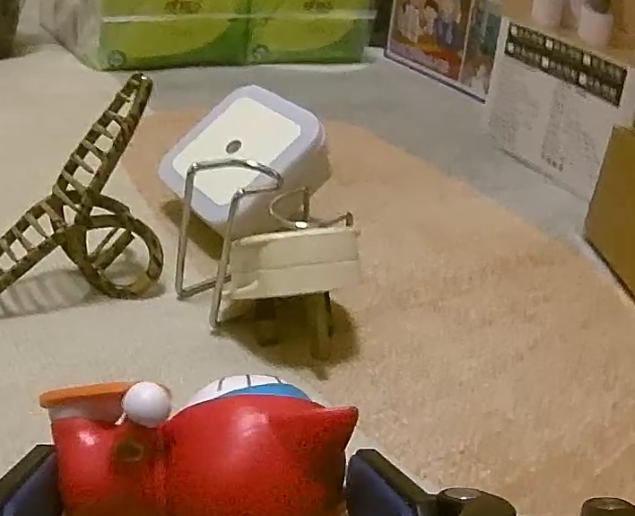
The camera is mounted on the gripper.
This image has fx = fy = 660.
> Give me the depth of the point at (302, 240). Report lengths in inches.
8.2
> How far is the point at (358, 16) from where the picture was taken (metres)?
0.596
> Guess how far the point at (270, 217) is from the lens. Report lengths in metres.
0.272
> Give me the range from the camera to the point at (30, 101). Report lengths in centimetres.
42.0
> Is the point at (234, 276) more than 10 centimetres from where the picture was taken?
Yes.
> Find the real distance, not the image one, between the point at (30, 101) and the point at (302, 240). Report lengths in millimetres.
301
